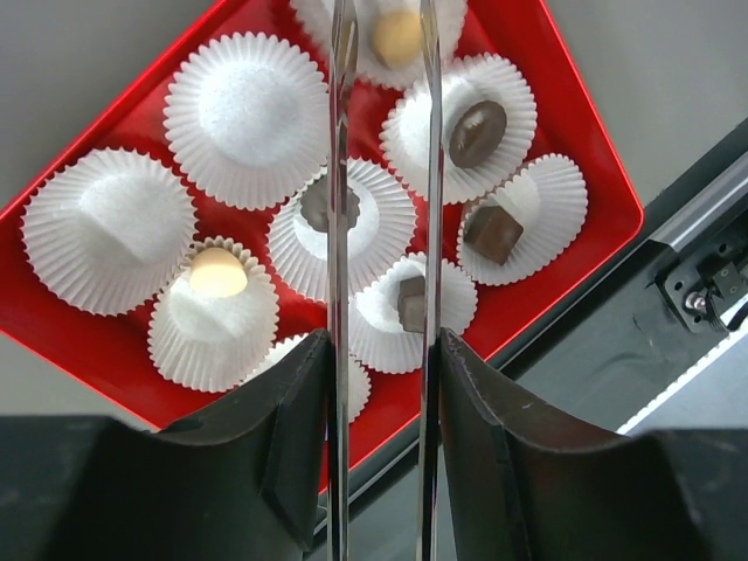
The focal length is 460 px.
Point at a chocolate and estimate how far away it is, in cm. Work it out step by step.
Position in the image: (479, 131)
Edges: (456, 165), (497, 104)
Span in the image = √((497 − 456)² + (165 − 104)²) = 73 px
Physical span ≈ 3.7 cm
Distance = focal length × physical span ÷ span in the image = 460 × 3.7 ÷ 73 = 23.3 cm
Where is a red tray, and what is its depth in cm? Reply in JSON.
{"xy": [102, 351], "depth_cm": 21.4}
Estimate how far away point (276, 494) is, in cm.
7.6
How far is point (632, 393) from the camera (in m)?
0.37
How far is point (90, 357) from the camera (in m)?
0.20
